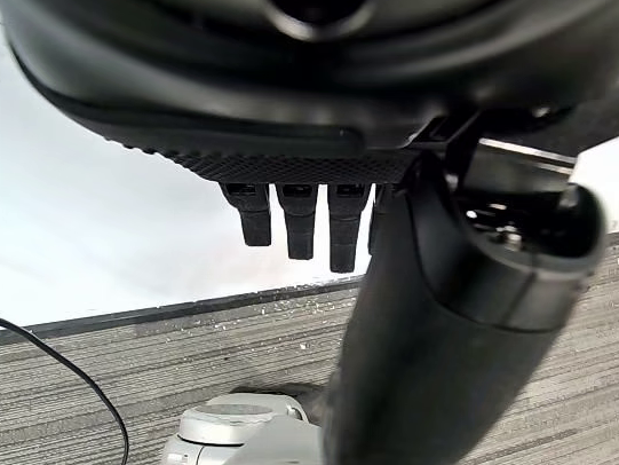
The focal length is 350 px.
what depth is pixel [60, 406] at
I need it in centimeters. Pixel [60, 406] is at a depth of 53.9 cm.
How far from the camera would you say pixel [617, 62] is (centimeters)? The distance from the camera to pixel [617, 62] is 5.6 cm.
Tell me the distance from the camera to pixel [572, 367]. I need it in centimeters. From the look of it, pixel [572, 367] is 62.4 cm from the camera.
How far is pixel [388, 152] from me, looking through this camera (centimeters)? The camera sees pixel [388, 152] at a depth of 7.8 cm.
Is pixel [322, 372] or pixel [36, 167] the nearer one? Looking at pixel [322, 372] and pixel [36, 167], the camera sits closer to pixel [36, 167].
